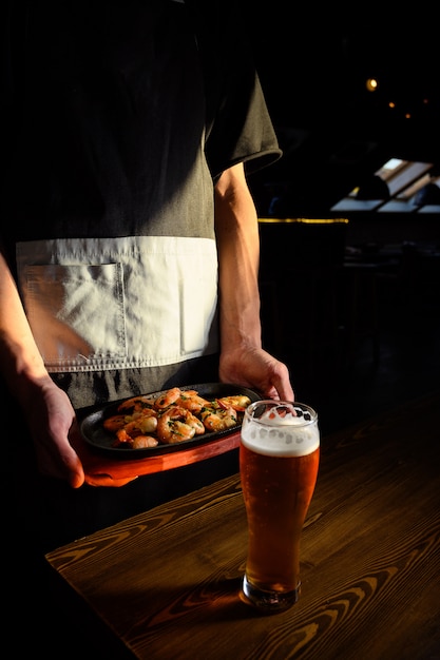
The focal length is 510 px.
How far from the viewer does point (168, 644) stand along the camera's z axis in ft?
2.05

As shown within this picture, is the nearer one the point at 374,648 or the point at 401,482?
the point at 374,648

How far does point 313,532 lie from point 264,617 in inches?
8.5

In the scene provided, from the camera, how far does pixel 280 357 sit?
5.73 meters

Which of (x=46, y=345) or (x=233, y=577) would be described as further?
(x=46, y=345)

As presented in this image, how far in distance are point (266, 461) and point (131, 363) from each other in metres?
0.65

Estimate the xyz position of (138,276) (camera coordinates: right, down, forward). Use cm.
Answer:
(-20, -13, 125)

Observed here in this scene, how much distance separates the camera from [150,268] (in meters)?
1.26

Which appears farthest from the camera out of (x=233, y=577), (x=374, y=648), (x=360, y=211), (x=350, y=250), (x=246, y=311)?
(x=360, y=211)

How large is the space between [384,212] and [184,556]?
14292 millimetres

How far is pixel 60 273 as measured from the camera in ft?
3.93

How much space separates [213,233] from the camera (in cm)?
146

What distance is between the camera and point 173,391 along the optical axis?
120 cm

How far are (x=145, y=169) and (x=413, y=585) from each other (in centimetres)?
105

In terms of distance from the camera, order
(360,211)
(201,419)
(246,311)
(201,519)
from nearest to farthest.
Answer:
(201,519) → (201,419) → (246,311) → (360,211)

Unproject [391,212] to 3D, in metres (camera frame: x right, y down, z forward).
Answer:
(4.74, -3.24, 14.06)

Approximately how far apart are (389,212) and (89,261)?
1407 cm

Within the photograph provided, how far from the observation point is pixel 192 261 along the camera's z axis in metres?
1.34

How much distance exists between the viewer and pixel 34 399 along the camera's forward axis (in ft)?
3.37

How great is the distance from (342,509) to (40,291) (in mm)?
823

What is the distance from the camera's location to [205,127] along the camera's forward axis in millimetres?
1431

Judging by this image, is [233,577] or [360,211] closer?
[233,577]

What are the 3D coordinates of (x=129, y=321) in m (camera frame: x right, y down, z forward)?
(-0.22, -0.02, 1.26)
